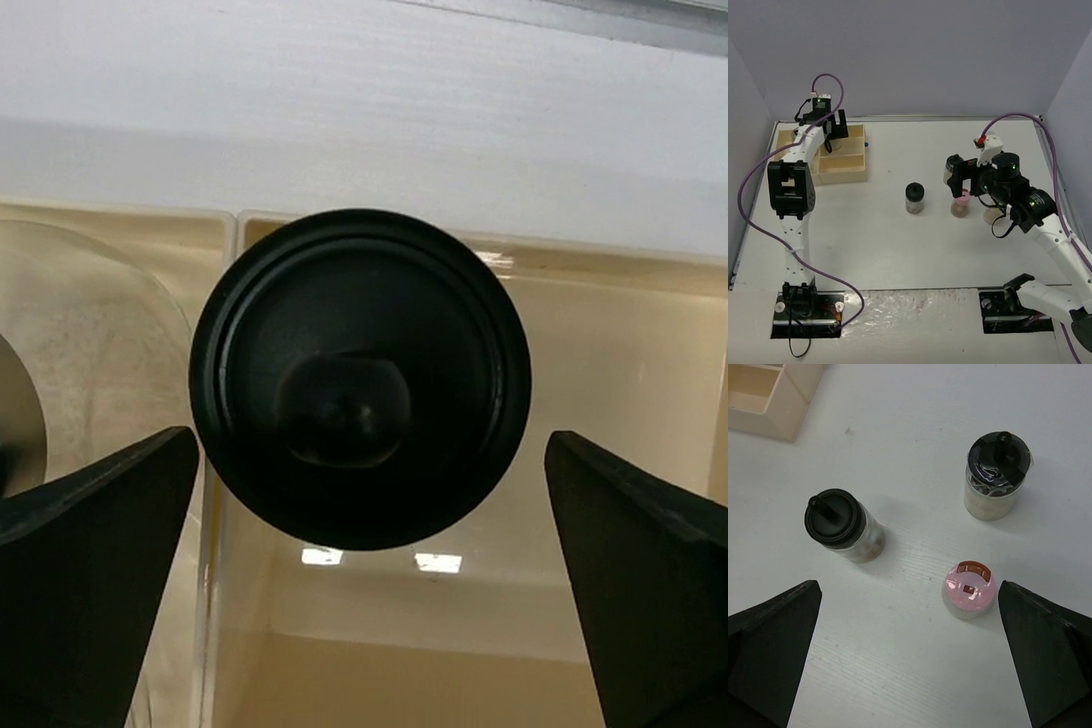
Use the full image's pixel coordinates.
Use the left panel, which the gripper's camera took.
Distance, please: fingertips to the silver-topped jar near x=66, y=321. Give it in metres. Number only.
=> 0.14
